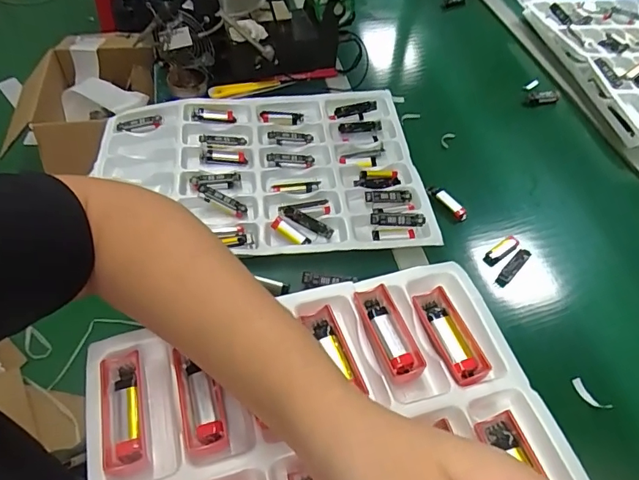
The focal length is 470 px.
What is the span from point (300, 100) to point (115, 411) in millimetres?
579

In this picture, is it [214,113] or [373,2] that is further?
[373,2]

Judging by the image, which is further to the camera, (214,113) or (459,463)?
(214,113)

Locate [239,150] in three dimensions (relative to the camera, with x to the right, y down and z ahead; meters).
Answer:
(-0.120, -0.134, 0.705)

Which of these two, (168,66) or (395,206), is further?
(168,66)

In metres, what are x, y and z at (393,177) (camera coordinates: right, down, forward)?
(0.108, -0.091, 0.684)

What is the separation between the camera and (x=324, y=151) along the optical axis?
0.716 m

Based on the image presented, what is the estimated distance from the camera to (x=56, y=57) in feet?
5.480

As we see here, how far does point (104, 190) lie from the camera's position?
32.9cm

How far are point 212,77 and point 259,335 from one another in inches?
27.80

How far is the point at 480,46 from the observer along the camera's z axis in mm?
1175

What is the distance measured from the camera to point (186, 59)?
834 mm

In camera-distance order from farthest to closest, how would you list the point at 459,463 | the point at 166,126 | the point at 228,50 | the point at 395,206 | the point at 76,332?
the point at 76,332 → the point at 228,50 → the point at 166,126 → the point at 395,206 → the point at 459,463

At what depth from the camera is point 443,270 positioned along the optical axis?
1.378 ft

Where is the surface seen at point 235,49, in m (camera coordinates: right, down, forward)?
(-0.142, -0.323, 0.796)

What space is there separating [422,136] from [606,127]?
33.6 centimetres

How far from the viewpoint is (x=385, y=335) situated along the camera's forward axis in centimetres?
37.3

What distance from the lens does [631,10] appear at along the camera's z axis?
3.479 ft

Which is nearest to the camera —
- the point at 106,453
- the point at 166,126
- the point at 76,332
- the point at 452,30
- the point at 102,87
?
the point at 106,453

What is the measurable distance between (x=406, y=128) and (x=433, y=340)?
511 mm

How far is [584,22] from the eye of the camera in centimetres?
100.1

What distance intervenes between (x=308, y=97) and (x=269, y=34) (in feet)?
0.421

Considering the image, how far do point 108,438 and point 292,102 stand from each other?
59.0cm
